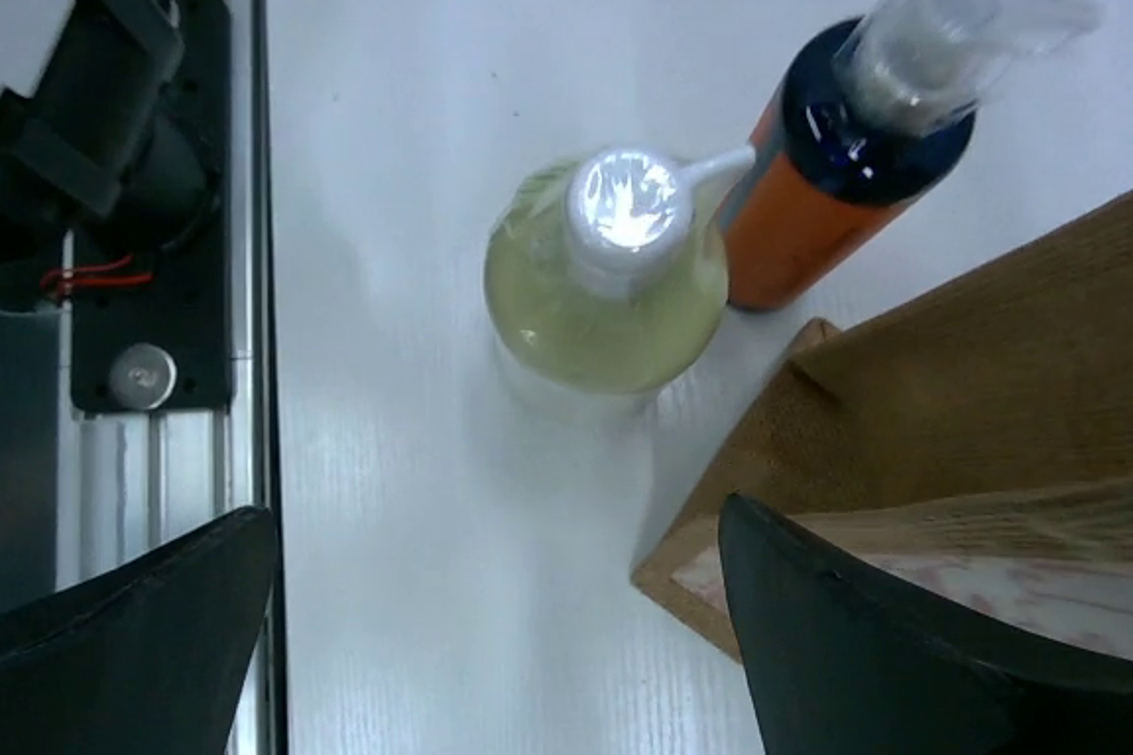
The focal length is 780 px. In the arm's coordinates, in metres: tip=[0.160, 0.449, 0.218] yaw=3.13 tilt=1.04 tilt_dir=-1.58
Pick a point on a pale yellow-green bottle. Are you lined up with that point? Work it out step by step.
Pale yellow-green bottle: at (604, 264)
Where the gripper would land if lowered vertically: (512, 538)
Gap right in the image ≈ 0.024 m
Gap up in the image ≈ 0.059 m
Image right, in the arm's axes = (cos(yaw), sin(yaw)) = (cos(3.13), sin(3.13)) = (-1.000, 0.012)
Image up, in the arm's axes = (-sin(yaw), cos(yaw)) = (-0.012, -1.000)
Move = gap right × image right + gap up × image up = 0.024 × (-1.000, 0.012) + 0.059 × (-0.012, -1.000) = (-0.025, -0.059) m
New position = tip + move = (0.160, 0.449) + (-0.025, -0.059) = (0.135, 0.390) m
Length of the move = √((-0.025)² + (-0.059)²) = 0.064 m
Lined up (within 0.02 m)? 0.064 ≥ 0.02, so no
